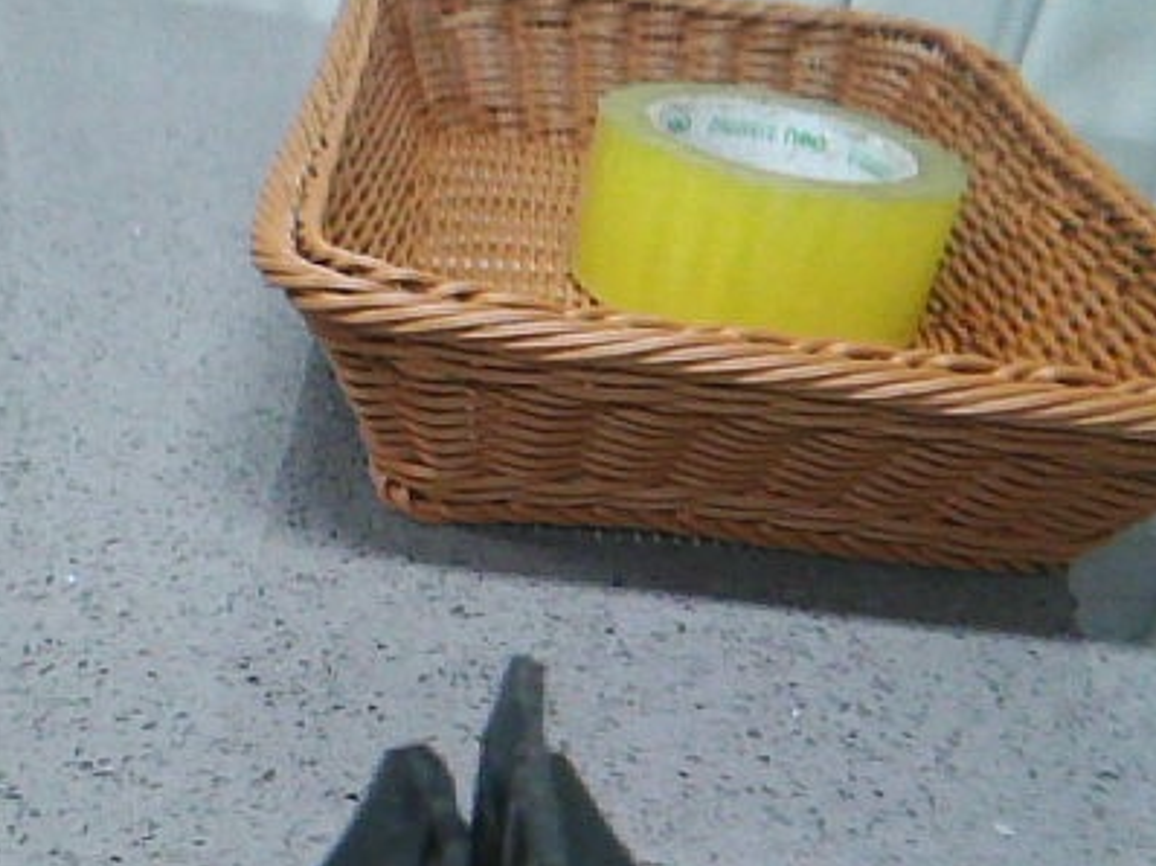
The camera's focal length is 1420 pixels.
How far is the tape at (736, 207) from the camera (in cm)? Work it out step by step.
Actual size ~ 10.5 cm
Edge pixels: (585, 188), (949, 233)
Size in the image = sqrt((949 - 585)**2 + (233 - 188)**2) = 367 px
Depth = focal length * actual size / size in the image = 1420 * 10.5 / 367 = 40.6 cm
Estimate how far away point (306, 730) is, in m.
0.271
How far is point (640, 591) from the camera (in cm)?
32.6
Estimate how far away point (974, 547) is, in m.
0.340
